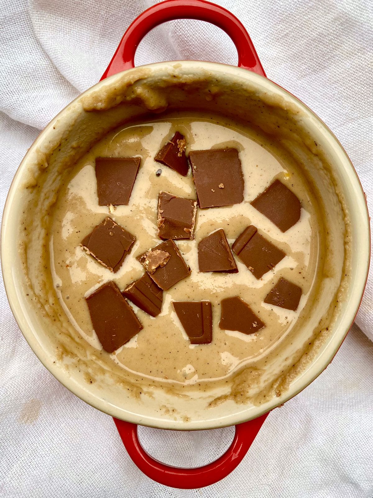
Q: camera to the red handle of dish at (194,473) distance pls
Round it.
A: about 16 cm
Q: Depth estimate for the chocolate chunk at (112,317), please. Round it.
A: about 17 cm
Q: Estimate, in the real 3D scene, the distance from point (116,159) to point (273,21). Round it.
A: about 7 cm
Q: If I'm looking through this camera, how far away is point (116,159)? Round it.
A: about 17 cm
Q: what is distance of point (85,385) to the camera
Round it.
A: about 16 cm
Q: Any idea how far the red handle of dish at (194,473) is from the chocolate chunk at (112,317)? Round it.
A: about 5 cm
